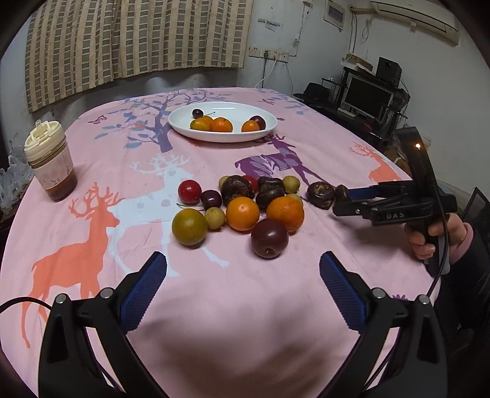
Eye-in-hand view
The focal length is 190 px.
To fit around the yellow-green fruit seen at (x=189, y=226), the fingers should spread 3.7 cm.
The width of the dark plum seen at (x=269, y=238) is 3.7 cm.
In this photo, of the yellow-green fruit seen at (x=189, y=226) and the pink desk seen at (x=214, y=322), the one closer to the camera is the pink desk.
